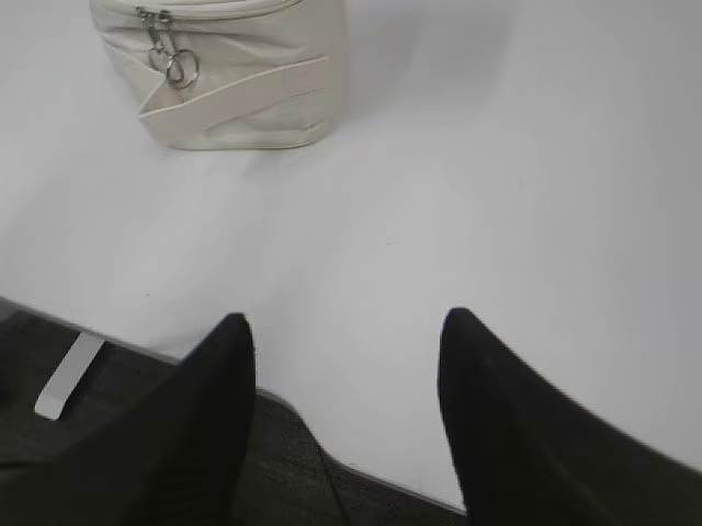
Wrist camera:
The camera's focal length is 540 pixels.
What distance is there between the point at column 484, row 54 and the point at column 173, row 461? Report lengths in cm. 49.5 cm.
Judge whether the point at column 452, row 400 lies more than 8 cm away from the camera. Yes.
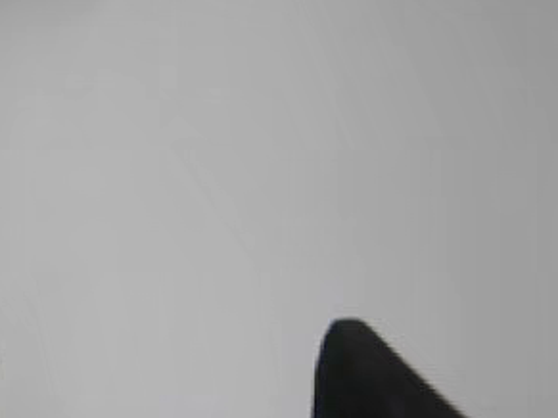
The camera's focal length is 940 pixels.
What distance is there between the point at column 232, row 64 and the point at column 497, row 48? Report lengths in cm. 12.4 cm.
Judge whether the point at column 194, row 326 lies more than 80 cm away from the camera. No.
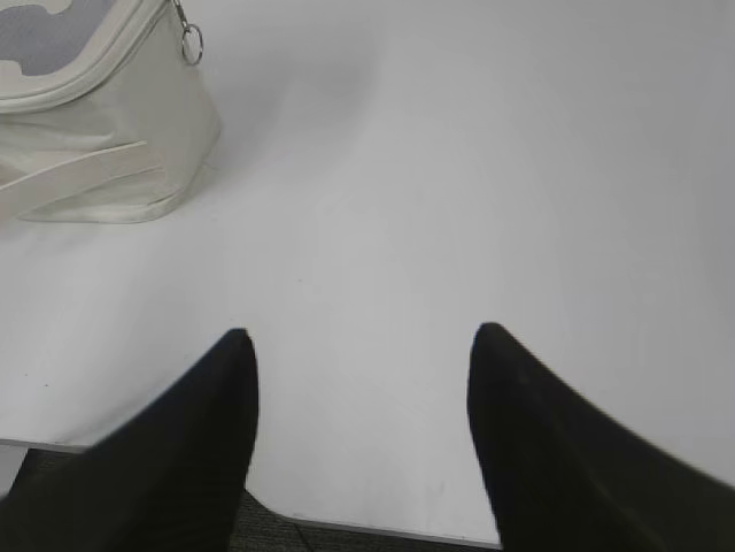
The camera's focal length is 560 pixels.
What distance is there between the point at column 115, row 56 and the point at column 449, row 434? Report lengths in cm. 28.8 cm.
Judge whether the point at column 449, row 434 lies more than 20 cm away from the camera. Yes.
